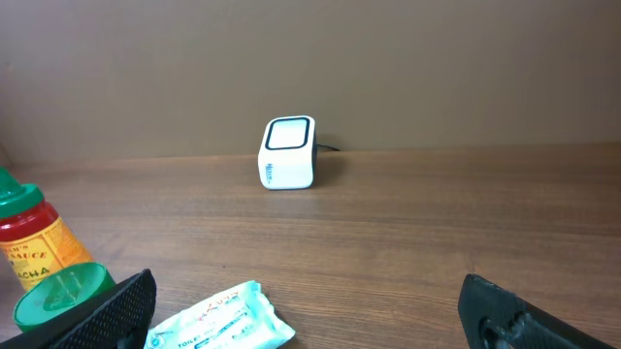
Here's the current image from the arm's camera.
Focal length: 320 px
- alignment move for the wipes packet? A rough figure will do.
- Left: 3in; down: 6in.
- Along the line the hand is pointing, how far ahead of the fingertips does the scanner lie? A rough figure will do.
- Approximately 16in.
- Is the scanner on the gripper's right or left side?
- Left.
